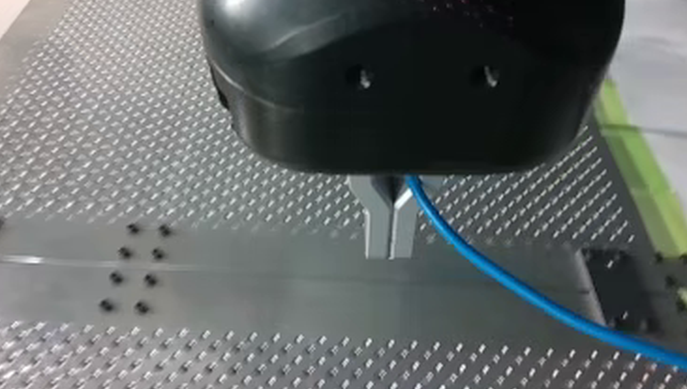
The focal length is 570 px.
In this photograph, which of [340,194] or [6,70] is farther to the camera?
[6,70]

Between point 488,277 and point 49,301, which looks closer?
point 49,301

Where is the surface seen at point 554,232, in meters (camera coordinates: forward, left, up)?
(0.597, -0.221, -0.039)

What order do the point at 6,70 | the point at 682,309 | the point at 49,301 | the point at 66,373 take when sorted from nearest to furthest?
the point at 66,373, the point at 49,301, the point at 682,309, the point at 6,70

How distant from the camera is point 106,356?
1.535 feet

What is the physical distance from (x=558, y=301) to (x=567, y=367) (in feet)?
0.225

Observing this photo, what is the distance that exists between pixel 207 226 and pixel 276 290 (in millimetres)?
106

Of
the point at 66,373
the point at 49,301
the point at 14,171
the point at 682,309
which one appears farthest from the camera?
the point at 14,171

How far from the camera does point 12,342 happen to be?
1.544 ft

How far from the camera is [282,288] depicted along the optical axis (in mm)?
525

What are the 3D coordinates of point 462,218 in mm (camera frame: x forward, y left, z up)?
(601, -126, -26)

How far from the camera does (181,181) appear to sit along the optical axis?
61.3 cm

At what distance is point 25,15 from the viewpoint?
2.691 feet

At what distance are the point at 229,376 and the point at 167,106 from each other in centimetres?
36.9

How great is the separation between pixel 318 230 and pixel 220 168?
0.453 feet

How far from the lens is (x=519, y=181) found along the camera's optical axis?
0.647 m

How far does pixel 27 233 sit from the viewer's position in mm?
551

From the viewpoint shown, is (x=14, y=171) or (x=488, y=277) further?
(x=14, y=171)

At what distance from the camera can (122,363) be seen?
0.464 metres

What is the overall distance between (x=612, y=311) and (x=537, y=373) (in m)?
0.103

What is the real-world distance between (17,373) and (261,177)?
29.0 centimetres

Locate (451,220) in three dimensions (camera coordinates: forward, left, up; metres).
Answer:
(0.599, -0.114, -0.028)

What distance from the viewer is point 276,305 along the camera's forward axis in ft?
1.679
